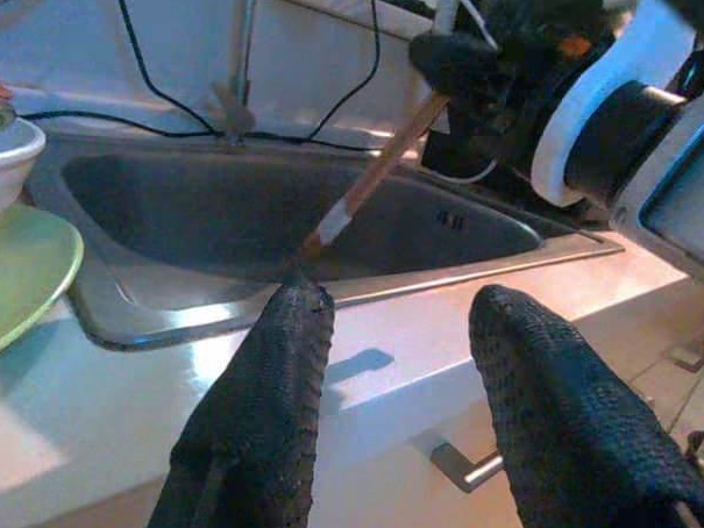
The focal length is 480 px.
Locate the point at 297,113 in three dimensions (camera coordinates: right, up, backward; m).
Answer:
(-0.084, 0.234, -0.736)

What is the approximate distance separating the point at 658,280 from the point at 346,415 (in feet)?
1.412

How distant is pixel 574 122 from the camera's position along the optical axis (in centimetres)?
16.4

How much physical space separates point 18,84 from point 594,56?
0.582 metres

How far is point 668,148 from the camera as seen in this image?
144 mm

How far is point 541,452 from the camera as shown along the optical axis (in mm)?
65

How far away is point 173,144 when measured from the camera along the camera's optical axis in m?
0.584

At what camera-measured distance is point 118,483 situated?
147 millimetres

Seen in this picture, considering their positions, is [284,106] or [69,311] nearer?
[69,311]

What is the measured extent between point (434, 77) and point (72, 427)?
0.639 feet

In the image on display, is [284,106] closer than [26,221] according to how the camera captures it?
No

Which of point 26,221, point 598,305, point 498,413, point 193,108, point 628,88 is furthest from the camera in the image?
point 193,108

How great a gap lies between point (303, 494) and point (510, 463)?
0.035 metres

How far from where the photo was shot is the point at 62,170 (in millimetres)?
425

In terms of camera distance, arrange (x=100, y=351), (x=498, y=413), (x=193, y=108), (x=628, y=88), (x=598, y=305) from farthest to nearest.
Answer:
(x=193, y=108), (x=598, y=305), (x=100, y=351), (x=628, y=88), (x=498, y=413)

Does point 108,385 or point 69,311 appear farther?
point 69,311

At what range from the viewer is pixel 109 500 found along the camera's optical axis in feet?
0.475

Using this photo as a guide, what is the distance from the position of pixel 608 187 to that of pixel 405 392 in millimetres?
129

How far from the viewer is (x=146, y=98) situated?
59.5cm

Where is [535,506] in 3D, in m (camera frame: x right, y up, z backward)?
(0.026, -0.035, -0.066)

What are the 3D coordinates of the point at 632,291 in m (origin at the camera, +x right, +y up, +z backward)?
(0.264, -0.026, -0.435)

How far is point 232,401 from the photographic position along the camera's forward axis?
0.214 ft

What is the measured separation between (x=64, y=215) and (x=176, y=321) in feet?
0.549
